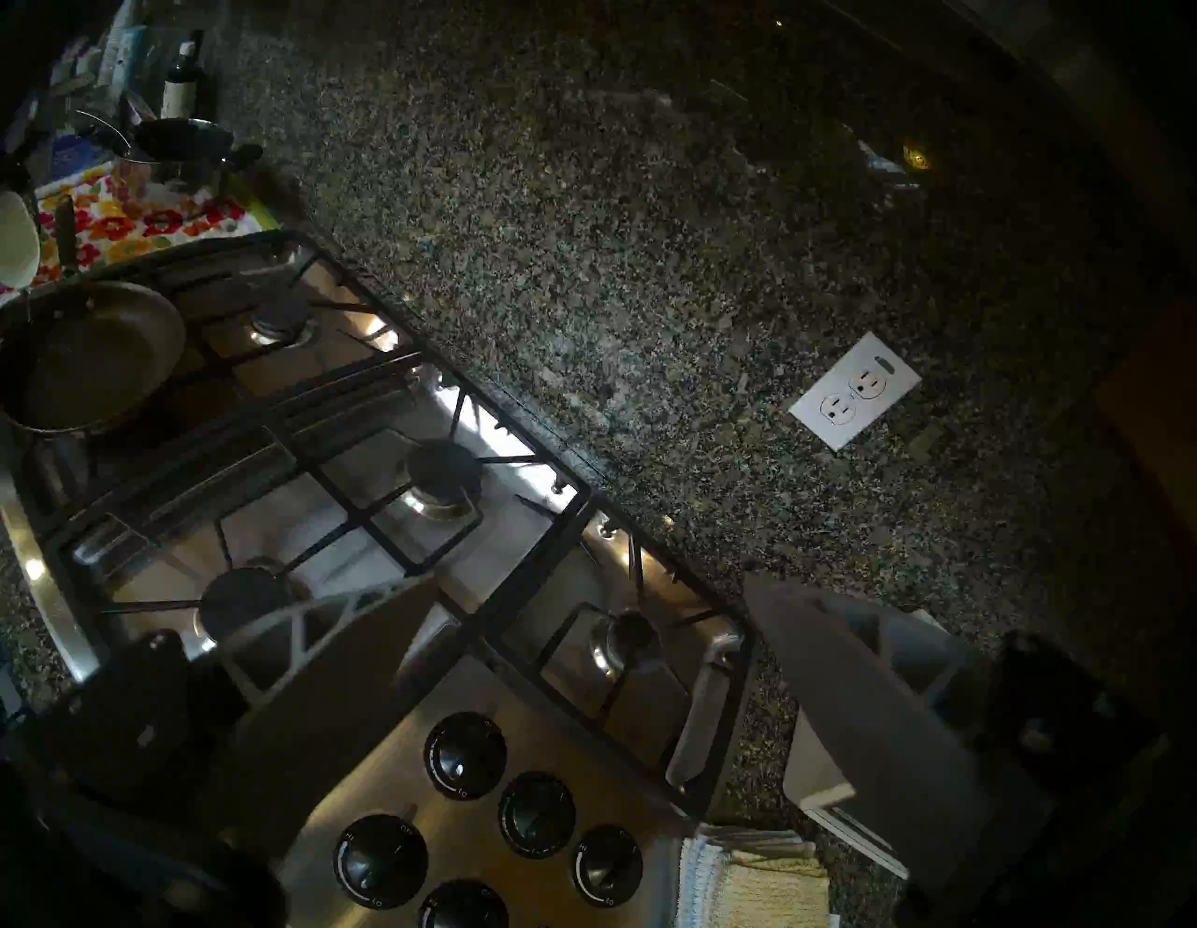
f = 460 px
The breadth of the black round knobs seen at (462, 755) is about 6.6 cm.
